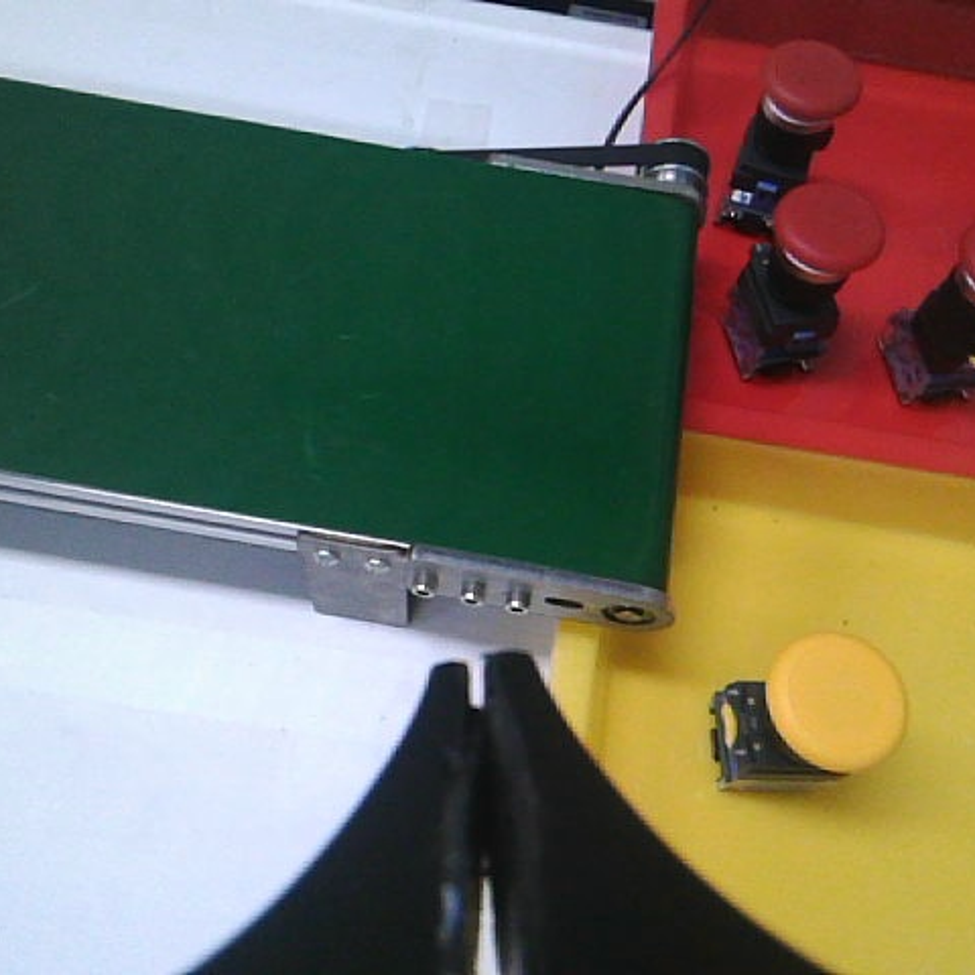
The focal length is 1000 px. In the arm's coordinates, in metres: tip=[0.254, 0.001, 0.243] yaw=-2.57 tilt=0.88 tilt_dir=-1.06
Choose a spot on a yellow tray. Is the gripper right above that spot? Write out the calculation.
Yellow tray: pixel (973, 854)
Spot straight below the gripper: (446, 929)
Offset right in the image: about 0.172 m
Offset up in the image: about 0.021 m
Image right, in the arm's axes = (cos(yaw), sin(yaw)) = (cos(-2.57), sin(-2.57)) = (-0.841, -0.541)
Image up, in the arm's axes = (-sin(yaw), cos(yaw)) = (0.541, -0.841)
Move = offset right * image right + offset up * image up = 0.172 * (-0.841, -0.541) + 0.021 * (0.541, -0.841) = (-0.133, -0.111) m
New position = tip + move = (0.254, 0.001) + (-0.133, -0.111) = (0.121, -0.110) m
Length of the move = sqrt((-0.133)^2 + (-0.111)^2) = 0.173 m
Lined up (within 0.02 m)? 0.173 >= 0.02, so no
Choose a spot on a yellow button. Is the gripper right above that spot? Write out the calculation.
Yellow button: pixel (837, 705)
Spot straight below the gripper: (446, 929)
Offset right in the image: about 0.103 m
Offset up in the image: about 0.047 m
Image right, in the arm's axes = (cos(yaw), sin(yaw)) = (cos(-2.57), sin(-2.57)) = (-0.841, -0.541)
Image up, in the arm's axes = (-sin(yaw), cos(yaw)) = (0.541, -0.841)
Move = offset right * image right + offset up * image up = 0.103 * (-0.841, -0.541) + 0.047 * (0.541, -0.841) = (-0.061, -0.095) m
New position = tip + move = (0.254, 0.001) + (-0.061, -0.095) = (0.193, -0.094) m
Length of the move = sqrt((-0.061)^2 + (-0.095)^2) = 0.113 m
Lined up (within 0.02 m)? 0.113 >= 0.02, so no
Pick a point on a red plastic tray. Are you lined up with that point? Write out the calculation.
Red plastic tray: pixel (941, 151)
Spot straight below the gripper: (446, 929)
Offset right in the image: about 0.226 m
Offset up in the image: about 0.324 m
Image right, in the arm's axes = (cos(yaw), sin(yaw)) = (cos(-2.57), sin(-2.57)) = (-0.841, -0.541)
Image up, in the arm's axes = (-sin(yaw), cos(yaw)) = (0.541, -0.841)
Move = offset right * image right + offset up * image up = 0.226 * (-0.841, -0.541) + 0.324 * (0.541, -0.841) = (-0.015, -0.395) m
New position = tip + move = (0.254, 0.001) + (-0.015, -0.395) = (0.239, -0.394) m
Length of the move = sqrt((-0.015)^2 + (-0.395)^2) = 0.395 m
Lined up (within 0.02 m)? 0.395 >= 0.02, so no
